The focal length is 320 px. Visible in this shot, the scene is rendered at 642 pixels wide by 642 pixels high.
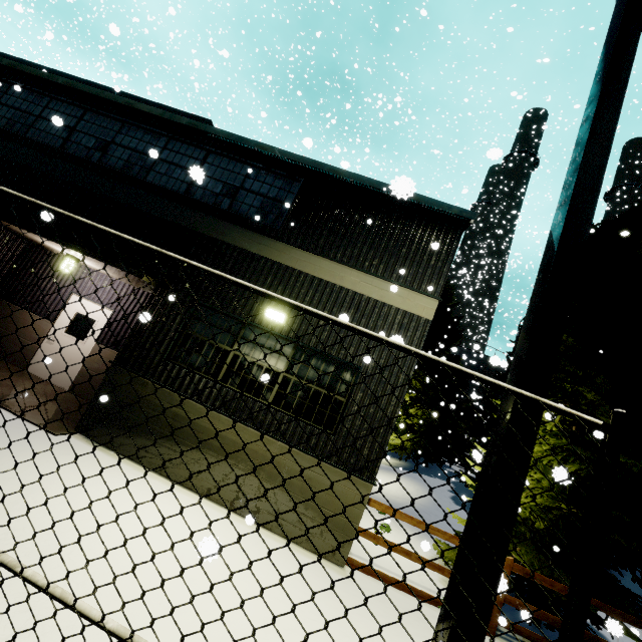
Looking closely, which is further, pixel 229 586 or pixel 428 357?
pixel 229 586

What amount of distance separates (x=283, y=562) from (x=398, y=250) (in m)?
6.36

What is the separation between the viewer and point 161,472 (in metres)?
6.35

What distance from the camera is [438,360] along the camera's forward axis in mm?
1528

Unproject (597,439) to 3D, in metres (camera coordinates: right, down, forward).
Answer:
(6.11, 2.63, 7.09)

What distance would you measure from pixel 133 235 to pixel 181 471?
5.49 metres

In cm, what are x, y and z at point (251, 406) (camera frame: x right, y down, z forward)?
(-143, 176, 658)

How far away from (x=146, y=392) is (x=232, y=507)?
2905mm

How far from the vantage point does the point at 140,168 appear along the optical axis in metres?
8.34

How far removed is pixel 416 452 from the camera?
1970cm

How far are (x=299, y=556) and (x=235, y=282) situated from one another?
19.2ft

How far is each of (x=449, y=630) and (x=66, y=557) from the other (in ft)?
13.1

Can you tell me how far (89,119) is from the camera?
880cm

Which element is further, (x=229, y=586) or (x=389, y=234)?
(x=389, y=234)

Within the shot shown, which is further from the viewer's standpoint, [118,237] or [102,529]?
[102,529]

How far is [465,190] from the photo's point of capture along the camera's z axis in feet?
30.7

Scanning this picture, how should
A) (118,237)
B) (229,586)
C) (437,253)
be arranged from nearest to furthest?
(118,237) → (229,586) → (437,253)

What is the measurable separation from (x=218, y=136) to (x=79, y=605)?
9179mm

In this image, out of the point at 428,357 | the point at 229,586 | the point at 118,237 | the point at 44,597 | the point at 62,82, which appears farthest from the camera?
the point at 62,82

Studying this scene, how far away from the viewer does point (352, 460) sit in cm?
624

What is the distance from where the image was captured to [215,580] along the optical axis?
4.14 metres

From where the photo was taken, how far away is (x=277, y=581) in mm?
4660

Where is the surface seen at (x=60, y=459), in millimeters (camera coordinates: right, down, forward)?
(-4375, 2335, 5395)
